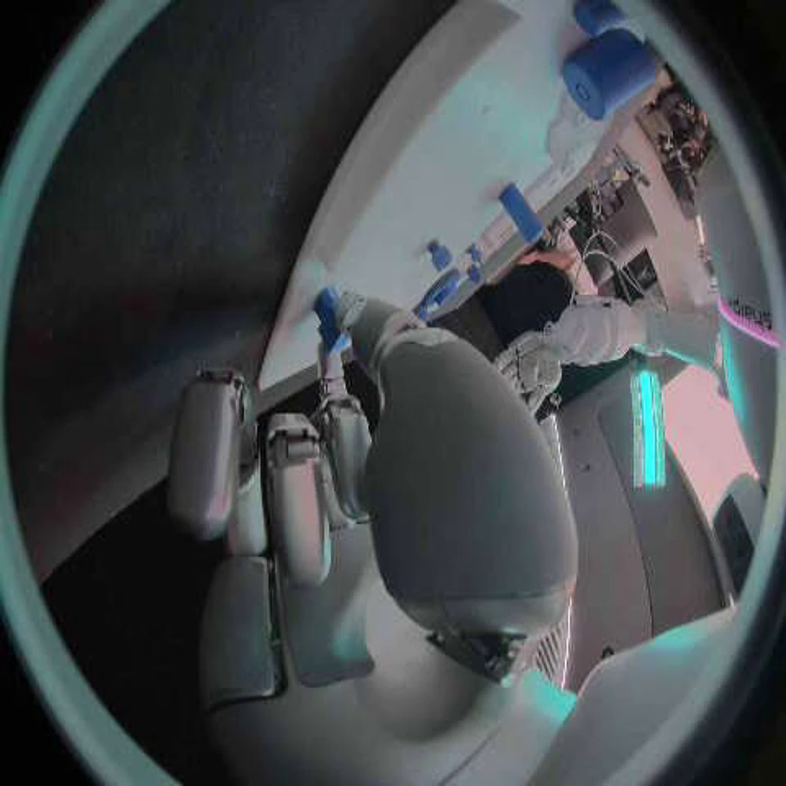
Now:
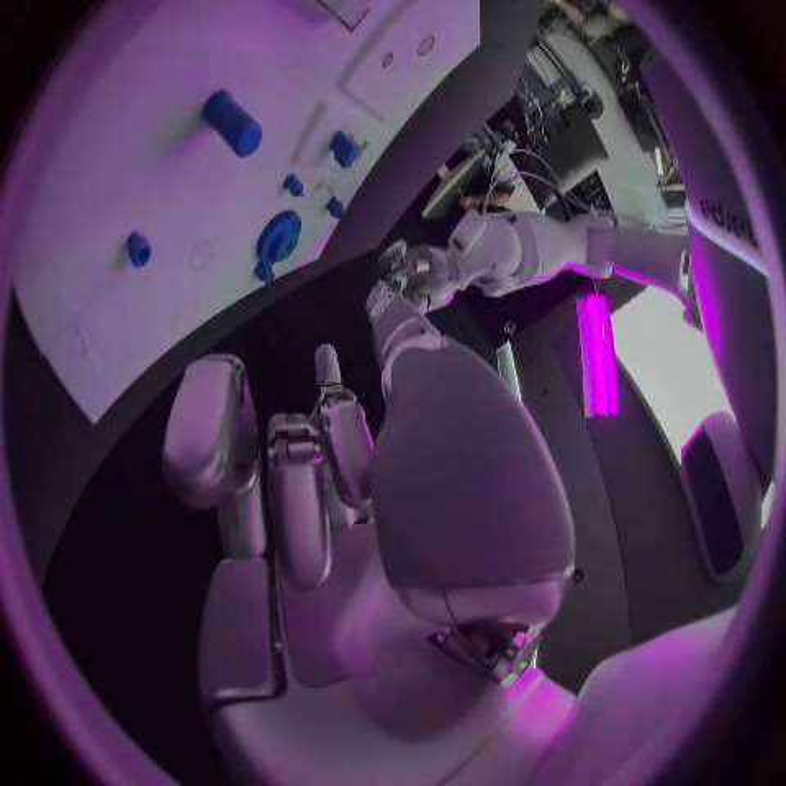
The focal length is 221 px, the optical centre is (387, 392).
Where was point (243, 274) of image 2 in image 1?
[407, 308]
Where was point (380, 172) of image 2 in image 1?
[497, 250]
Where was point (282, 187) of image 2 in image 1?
[465, 251]
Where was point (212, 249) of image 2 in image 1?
[416, 281]
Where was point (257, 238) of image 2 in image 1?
[432, 283]
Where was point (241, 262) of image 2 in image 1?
[414, 299]
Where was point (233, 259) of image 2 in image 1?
[414, 294]
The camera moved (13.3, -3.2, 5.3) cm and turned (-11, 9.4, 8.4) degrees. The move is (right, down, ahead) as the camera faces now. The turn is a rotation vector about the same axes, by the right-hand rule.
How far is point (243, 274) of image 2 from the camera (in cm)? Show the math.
In image 1: (407, 308)
Lens distortion: too large to triangulate
Depth by eye ≈ 21.2 cm
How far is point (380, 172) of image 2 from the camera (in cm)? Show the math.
In image 1: (497, 250)
Lens distortion: too large to triangulate
Depth by eye ≈ 30.1 cm
